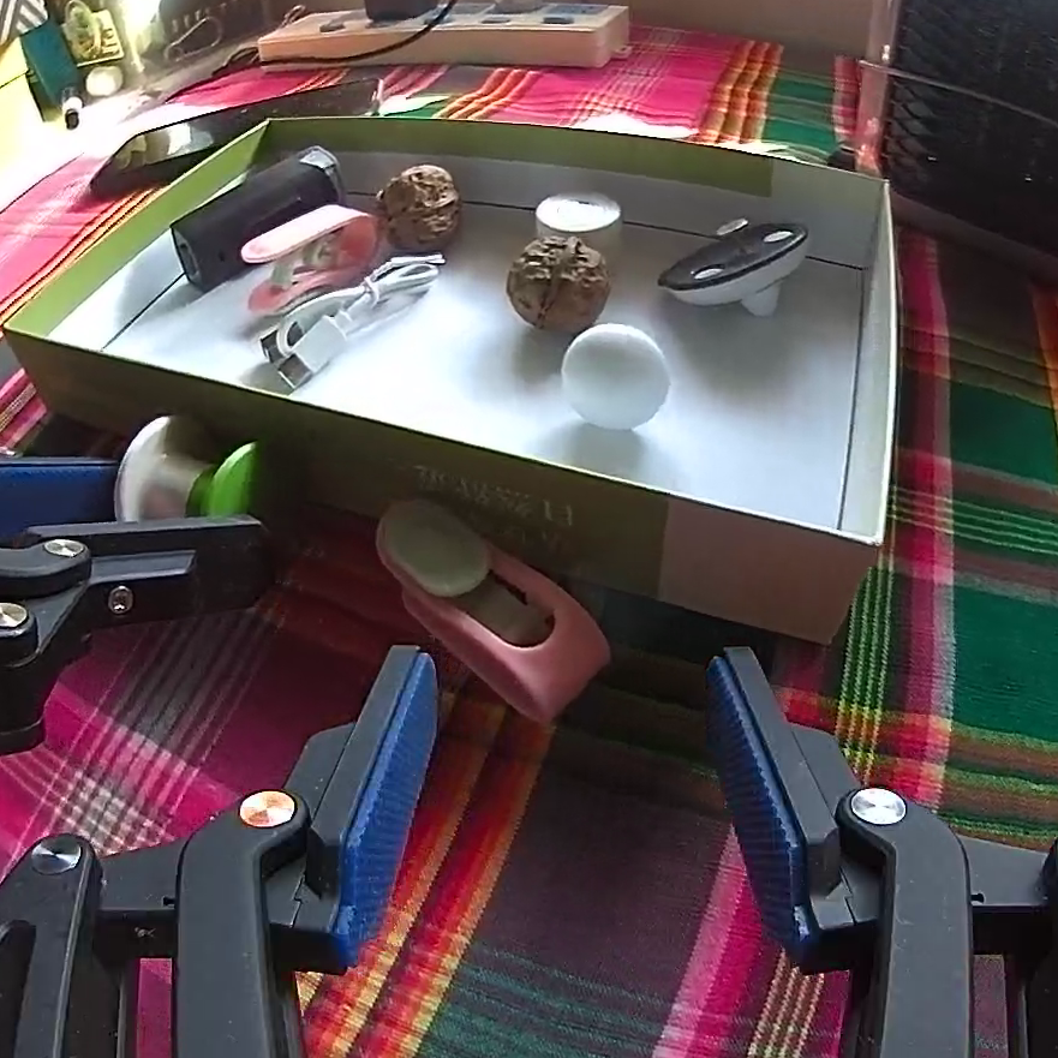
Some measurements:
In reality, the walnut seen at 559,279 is 2.8 cm wide.
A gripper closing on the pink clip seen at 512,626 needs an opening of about 2.0 cm.
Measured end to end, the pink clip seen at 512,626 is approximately 5.0 cm.
